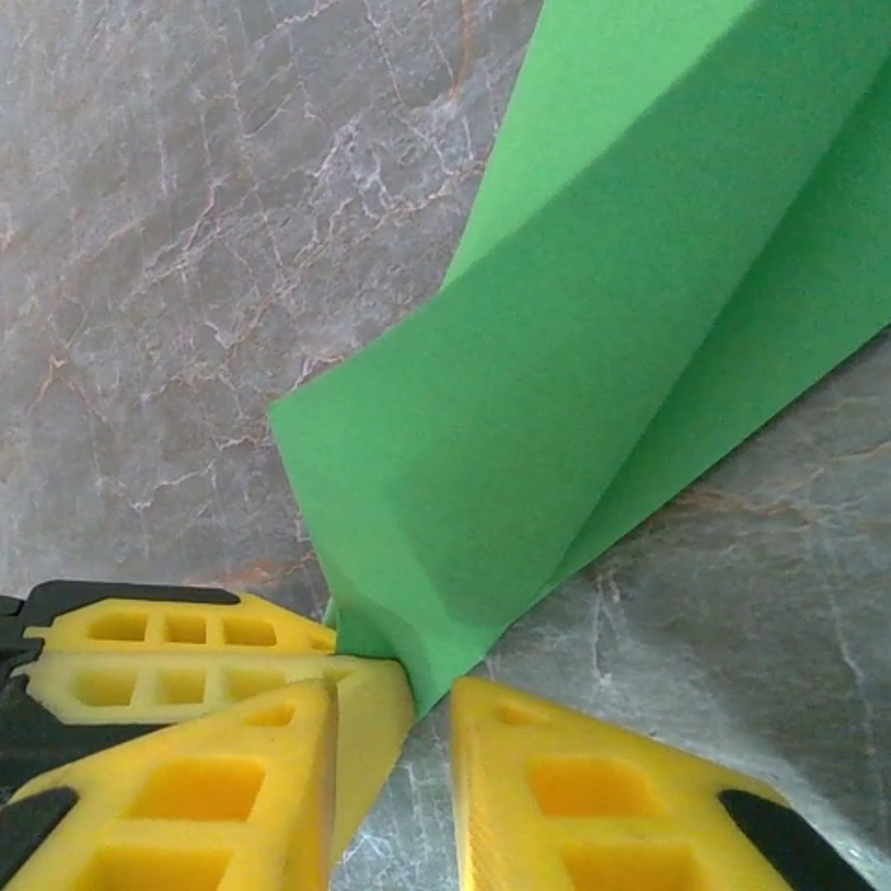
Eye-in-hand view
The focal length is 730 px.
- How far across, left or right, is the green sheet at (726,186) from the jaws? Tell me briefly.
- Around 4.2 cm right.
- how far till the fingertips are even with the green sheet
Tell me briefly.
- 2.8 cm more.
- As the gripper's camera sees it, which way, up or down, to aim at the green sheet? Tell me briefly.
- In the picture, up.
